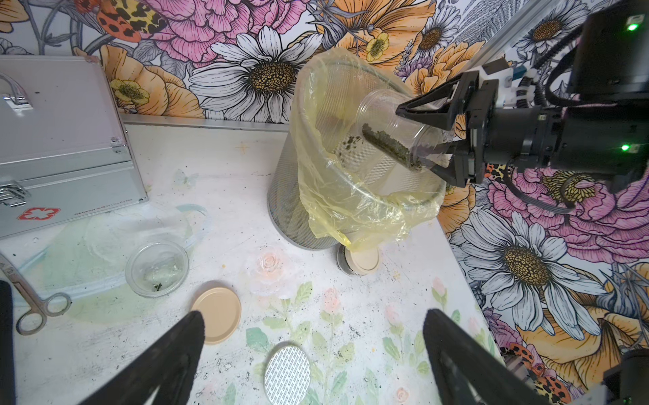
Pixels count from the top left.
1. Would rotating the camera to the right push the tan disc lid at (217, 304) further from the centre of view?
yes
2. Pushed sideways the short way to the frame's border, which border does the tan disc lid at (217, 304) hit, right or left?
left
